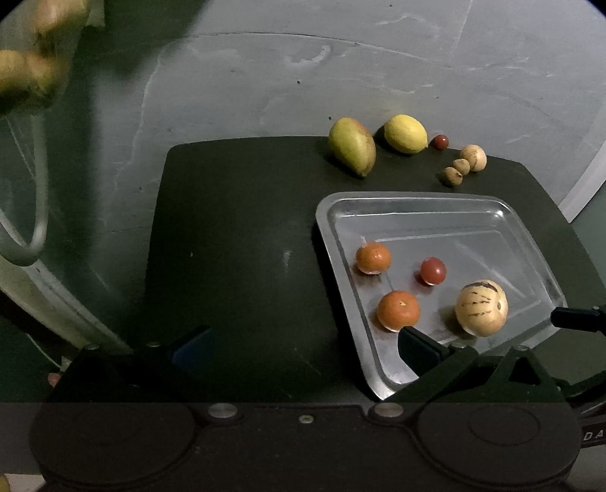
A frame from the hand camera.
Looking at this photo, what's the depth of the spot at (499, 307)? Give it in m. 0.186
Looking at this photo, what's the depth of the spot at (311, 63)? Give it in m. 0.274
Looking at this photo, what's the depth of the spot at (150, 103)? Give it in m. 0.264
